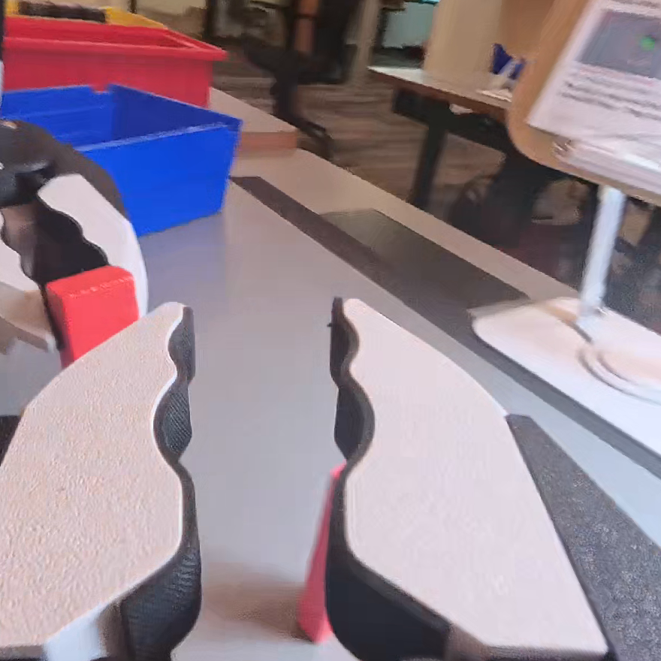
Could you estimate how far the spot at (x=575, y=40) is from the camera?
=> 46.9 cm
From this vantage point, how far off is the spot at (x=436, y=468)?
=> 8.6 cm
Work out how far the spot at (x=559, y=365) is from the camera's viewpoint.
=> 49.9 cm
Depth reading at the spot at (x=120, y=357)?
=> 10.4 cm
